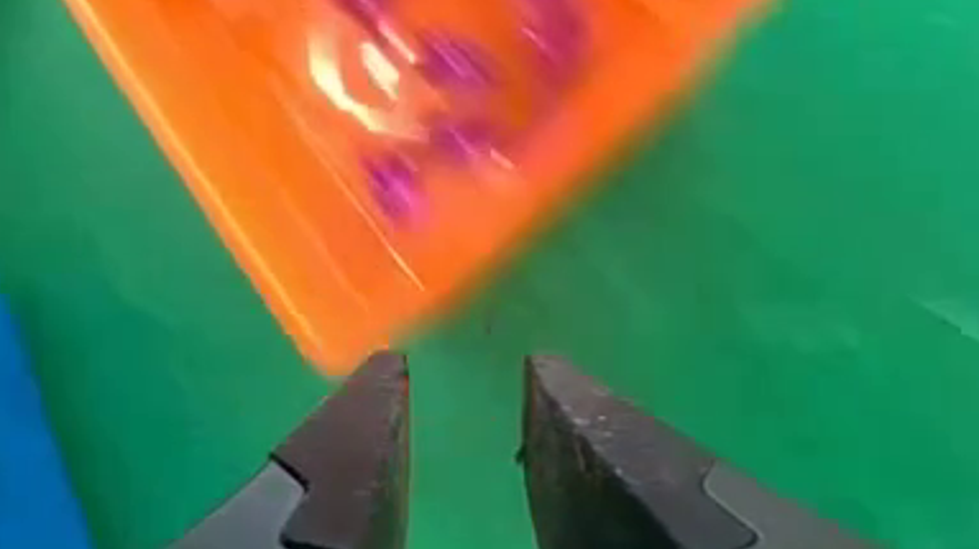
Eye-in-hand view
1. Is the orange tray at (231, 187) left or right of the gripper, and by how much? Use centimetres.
left: 4.9
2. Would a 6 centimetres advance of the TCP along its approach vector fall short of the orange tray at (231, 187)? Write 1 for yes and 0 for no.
1
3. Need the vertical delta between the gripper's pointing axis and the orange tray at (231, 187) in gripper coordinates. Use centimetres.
up: 0.6
